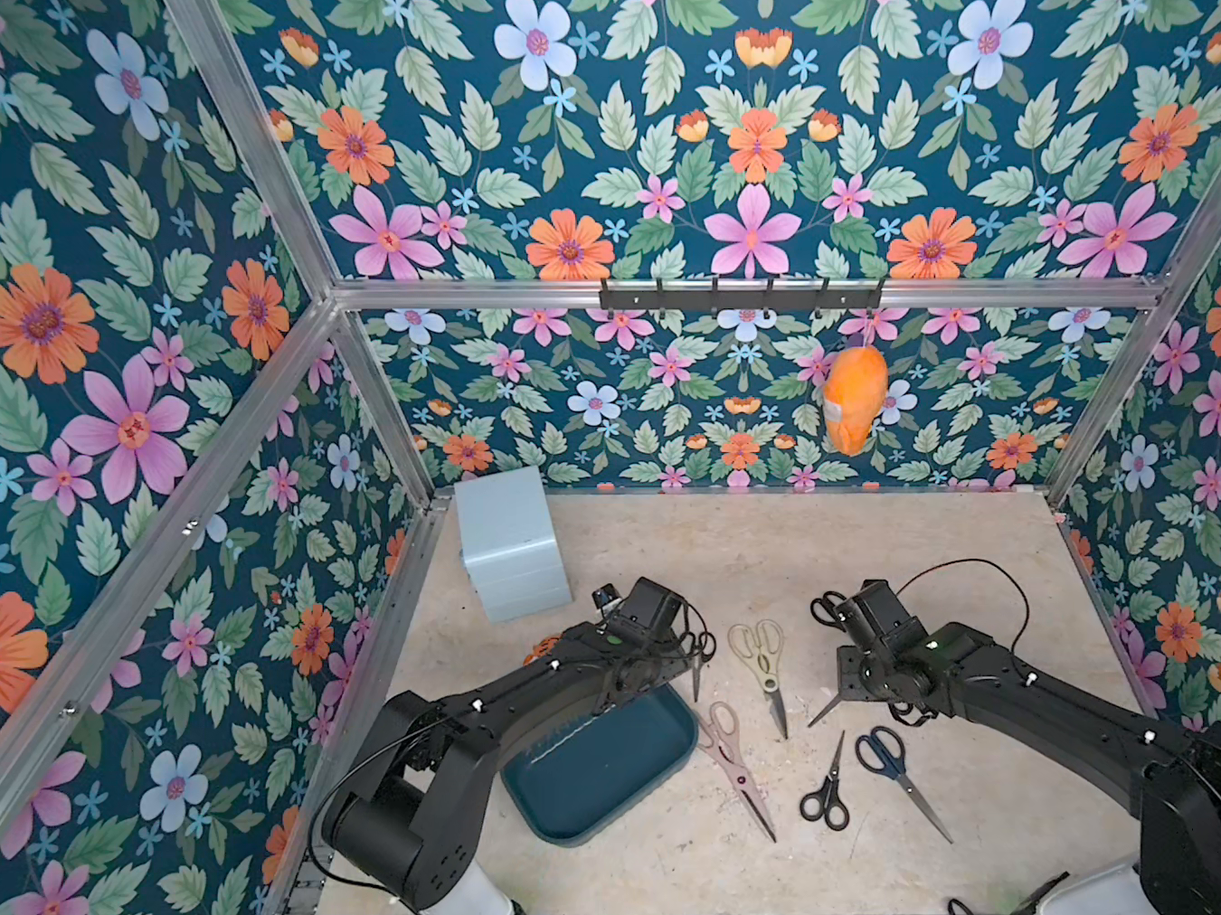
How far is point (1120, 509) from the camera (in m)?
1.086
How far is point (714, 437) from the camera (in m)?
1.179
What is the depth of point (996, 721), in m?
0.577
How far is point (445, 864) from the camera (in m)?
0.465
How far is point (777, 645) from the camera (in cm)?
102.4
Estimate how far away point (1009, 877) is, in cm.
81.4
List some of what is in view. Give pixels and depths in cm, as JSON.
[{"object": "blue handled scissors", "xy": [881, 749], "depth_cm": 90.8}]
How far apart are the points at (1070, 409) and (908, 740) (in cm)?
64.8
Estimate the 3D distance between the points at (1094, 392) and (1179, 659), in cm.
44.3
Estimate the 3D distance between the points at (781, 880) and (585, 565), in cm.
57.3
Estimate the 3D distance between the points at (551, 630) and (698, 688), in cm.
25.4
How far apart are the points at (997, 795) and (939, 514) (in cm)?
51.0
